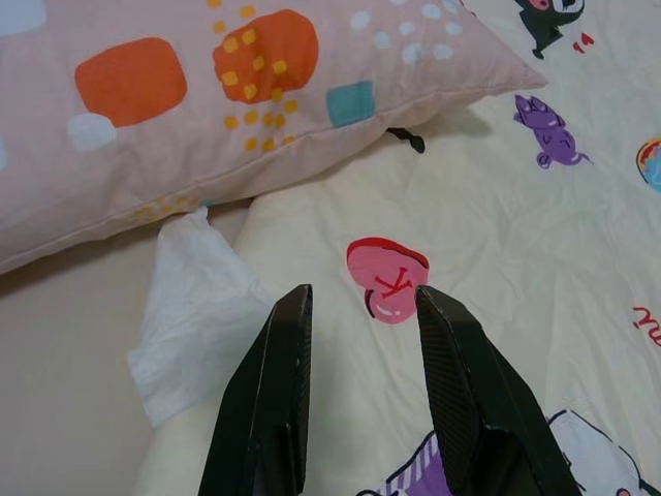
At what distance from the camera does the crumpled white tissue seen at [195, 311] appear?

Roughly 27.8 cm.

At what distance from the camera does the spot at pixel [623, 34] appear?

Roughly 59.0 cm.

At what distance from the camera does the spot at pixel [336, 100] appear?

Roughly 28.7 cm.

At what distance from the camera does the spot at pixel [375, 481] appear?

Roughly 26.5 cm.

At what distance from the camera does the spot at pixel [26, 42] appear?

Roughly 24.0 cm.

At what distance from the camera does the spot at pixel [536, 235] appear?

Roughly 39.4 cm.

